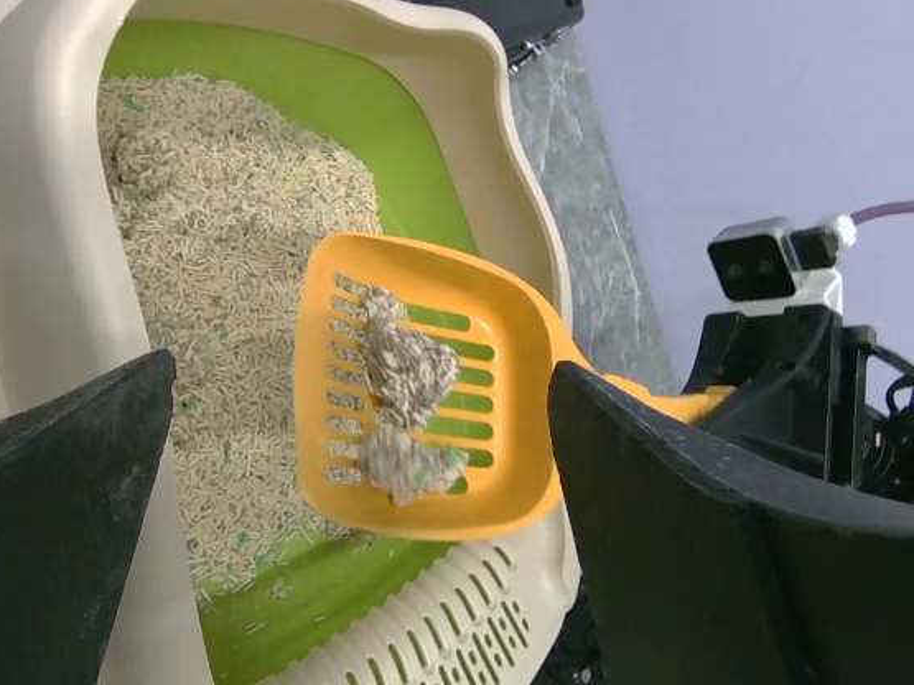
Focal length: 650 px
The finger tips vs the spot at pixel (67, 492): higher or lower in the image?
Higher
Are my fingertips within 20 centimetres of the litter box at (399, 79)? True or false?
False
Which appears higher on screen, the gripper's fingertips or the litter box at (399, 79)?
The litter box at (399, 79)
